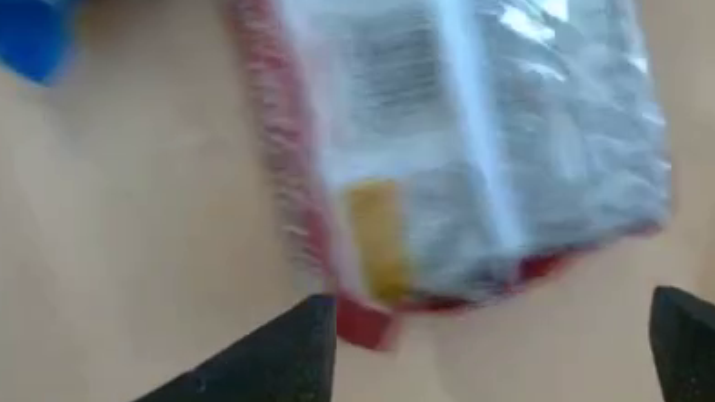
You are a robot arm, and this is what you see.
| depth reading for the spot at (499, 388) | 18.5 cm. |
| depth reading for the spot at (122, 381) | 17.7 cm. |
| lens-to-spot at (106, 241) distance | 17.6 cm. |
| depth to the spot at (102, 230) | 17.6 cm. |
| range the spot at (499, 388) to the spot at (26, 153) | 15.4 cm. |
| dist the spot at (102, 230) to the spot at (122, 381) | 4.4 cm. |
| the spot at (11, 339) distance from the spot at (561, 321) | 16.2 cm. |
| estimated depth of the spot at (26, 153) | 17.4 cm. |
